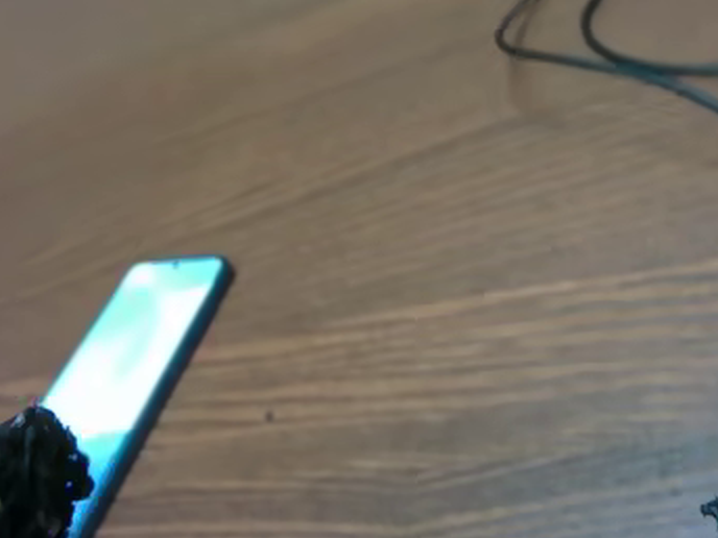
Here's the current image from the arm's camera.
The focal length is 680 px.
[INFO] the phone distance from fingertips: 27.3 centimeters
